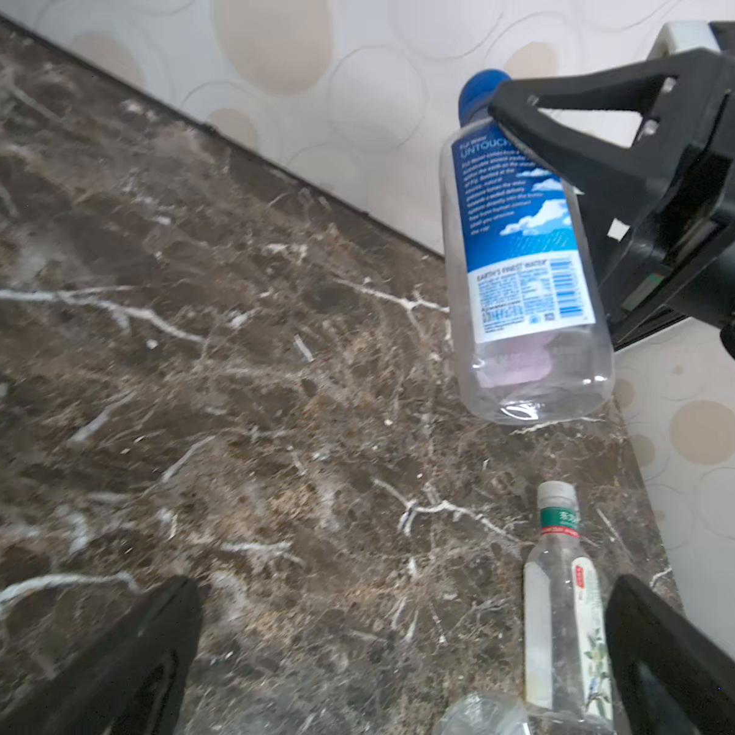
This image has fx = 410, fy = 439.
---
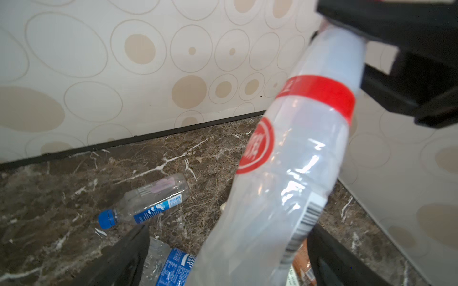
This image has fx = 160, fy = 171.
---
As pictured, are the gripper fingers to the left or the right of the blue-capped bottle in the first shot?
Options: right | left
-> left
